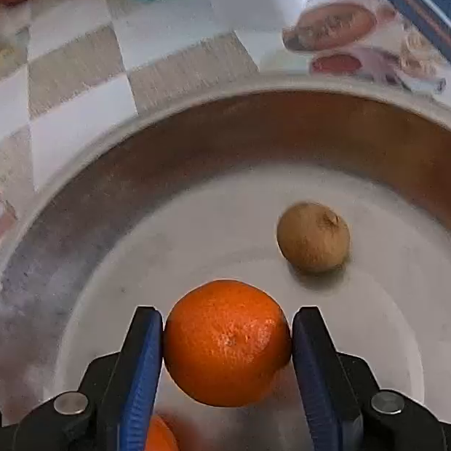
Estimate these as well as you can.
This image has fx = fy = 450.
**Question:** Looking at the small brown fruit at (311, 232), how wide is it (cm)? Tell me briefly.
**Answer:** The span of the small brown fruit at (311, 232) from edge to edge is 2.6 cm.

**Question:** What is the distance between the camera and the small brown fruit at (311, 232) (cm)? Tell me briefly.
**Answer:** The range from the camera to the small brown fruit at (311, 232) is 15.0 cm.

